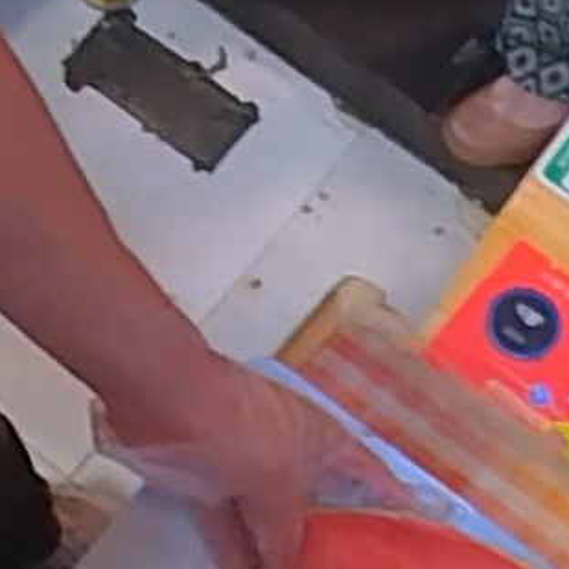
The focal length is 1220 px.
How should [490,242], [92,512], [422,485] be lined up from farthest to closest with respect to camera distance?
[92,512]
[490,242]
[422,485]

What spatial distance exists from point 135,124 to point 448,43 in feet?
1.360

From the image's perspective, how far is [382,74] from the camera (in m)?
1.596

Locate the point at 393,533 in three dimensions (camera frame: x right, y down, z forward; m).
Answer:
(0.052, 0.118, 0.580)

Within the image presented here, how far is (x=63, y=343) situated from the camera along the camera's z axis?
511 mm

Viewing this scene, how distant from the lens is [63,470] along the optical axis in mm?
1433

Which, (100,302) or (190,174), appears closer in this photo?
(100,302)

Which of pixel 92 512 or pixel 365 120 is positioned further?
pixel 365 120

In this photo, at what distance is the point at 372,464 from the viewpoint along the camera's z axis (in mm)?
606

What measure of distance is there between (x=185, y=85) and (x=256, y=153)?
0.136 meters

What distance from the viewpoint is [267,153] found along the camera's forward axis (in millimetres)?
1603

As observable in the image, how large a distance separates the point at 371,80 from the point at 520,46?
227 mm

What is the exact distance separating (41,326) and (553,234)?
465 millimetres

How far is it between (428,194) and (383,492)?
40.10 inches

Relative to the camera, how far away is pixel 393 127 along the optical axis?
1.584 meters

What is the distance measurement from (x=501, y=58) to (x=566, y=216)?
67.2 centimetres

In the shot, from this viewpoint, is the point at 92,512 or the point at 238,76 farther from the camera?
the point at 238,76

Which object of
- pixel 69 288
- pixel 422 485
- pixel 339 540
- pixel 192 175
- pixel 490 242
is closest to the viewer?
pixel 69 288

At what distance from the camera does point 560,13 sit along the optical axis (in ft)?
4.308

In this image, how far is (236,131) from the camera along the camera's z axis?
5.293 ft

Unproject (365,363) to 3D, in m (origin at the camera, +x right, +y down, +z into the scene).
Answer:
(0.043, 0.042, 0.649)

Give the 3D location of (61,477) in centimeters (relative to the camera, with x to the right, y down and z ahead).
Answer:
(-26.6, 23.1, 143.4)

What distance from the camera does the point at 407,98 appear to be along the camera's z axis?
155.9 centimetres
